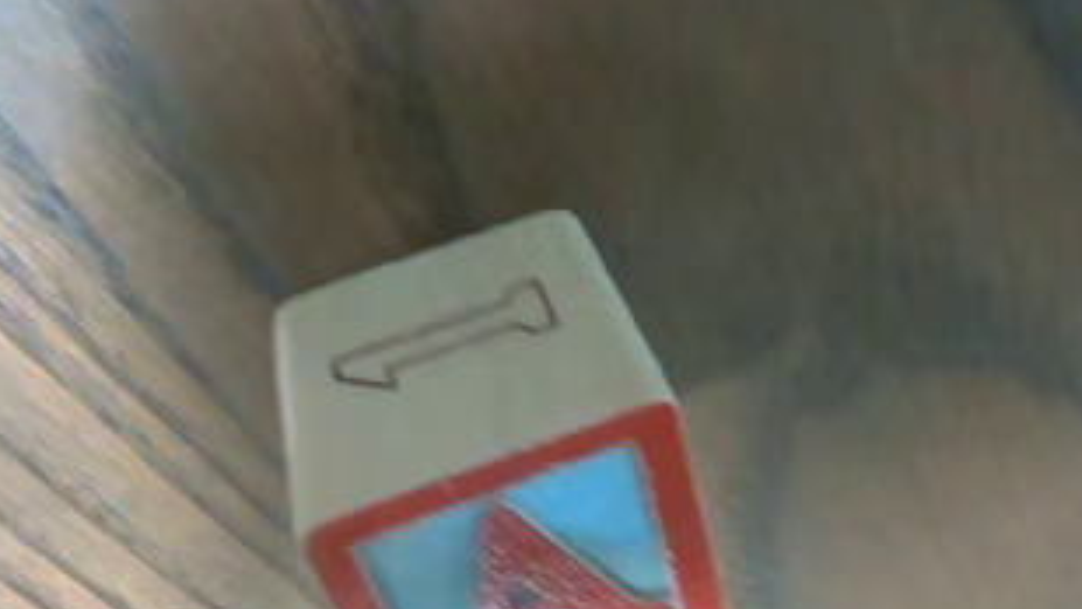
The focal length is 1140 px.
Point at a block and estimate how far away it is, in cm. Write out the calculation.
Pixel: (498, 512)
Opposite edges: (302, 547), (675, 403)
Apparent size = sqrt((675 - 302)^2 + (547 - 403)^2) = 400 px
Actual size ≈ 2.9 cm
Depth = focal length * actual size / apparent size = 1140 * 2.9 / 400 = 8.3 cm
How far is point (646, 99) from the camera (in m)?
0.105
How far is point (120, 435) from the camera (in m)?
0.106
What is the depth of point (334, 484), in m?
0.084
